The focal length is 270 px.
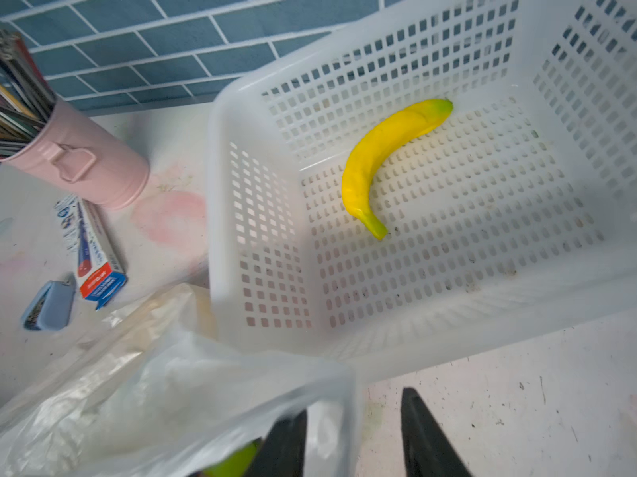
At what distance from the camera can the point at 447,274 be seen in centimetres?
24.4

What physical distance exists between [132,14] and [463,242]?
49.5cm

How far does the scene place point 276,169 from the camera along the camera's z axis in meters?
0.305

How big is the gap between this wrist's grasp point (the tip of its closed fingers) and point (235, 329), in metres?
0.110

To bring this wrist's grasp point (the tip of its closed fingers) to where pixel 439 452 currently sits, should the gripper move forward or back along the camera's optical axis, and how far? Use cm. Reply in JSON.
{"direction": "back", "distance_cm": 3.2}

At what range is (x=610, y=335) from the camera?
19.1 cm

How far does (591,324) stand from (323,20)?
41.0cm

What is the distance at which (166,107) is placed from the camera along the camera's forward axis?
0.490 metres

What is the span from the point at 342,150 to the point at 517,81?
0.202 metres

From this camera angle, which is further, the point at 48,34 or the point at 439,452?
the point at 48,34

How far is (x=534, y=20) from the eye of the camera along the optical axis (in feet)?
0.760

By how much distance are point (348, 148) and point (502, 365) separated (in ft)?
0.865

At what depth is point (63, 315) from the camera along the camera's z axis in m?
0.383

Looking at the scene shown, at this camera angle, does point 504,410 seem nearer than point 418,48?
Yes

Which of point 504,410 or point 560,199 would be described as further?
point 560,199

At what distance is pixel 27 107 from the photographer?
1.044 ft

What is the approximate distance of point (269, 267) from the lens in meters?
0.239

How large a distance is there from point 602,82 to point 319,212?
0.275 m

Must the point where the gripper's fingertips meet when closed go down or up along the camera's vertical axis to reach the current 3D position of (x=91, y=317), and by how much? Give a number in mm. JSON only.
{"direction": "down", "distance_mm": 43}

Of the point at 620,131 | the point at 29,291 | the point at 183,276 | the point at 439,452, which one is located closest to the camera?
the point at 439,452

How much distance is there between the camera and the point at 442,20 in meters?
0.234

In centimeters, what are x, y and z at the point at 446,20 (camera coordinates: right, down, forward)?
(11.7, -18.5, 23.7)

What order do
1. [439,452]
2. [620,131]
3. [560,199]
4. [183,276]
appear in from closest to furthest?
[439,452], [620,131], [560,199], [183,276]

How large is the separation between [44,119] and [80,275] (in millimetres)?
173

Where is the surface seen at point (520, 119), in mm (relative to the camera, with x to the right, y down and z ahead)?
(219, -120, 272)

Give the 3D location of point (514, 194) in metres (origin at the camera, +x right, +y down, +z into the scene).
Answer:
(0.196, -0.040, 0.249)

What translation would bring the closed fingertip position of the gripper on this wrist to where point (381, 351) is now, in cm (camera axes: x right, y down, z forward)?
(2.6, 0.8, 5.7)
